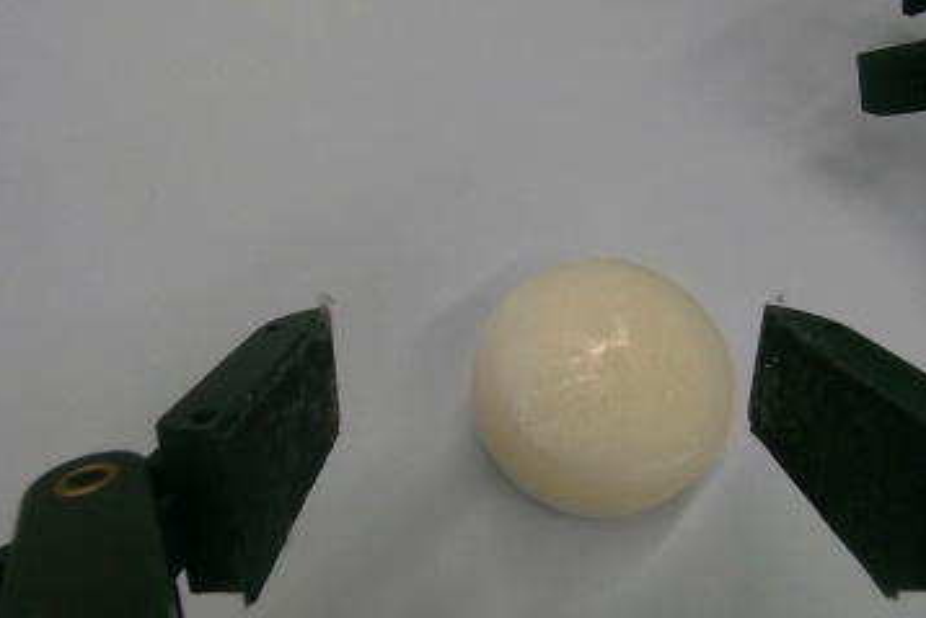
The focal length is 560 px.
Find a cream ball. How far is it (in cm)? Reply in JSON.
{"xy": [603, 383], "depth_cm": 13.3}
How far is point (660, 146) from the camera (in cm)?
23.0
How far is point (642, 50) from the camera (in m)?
0.264
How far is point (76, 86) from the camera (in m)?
0.233
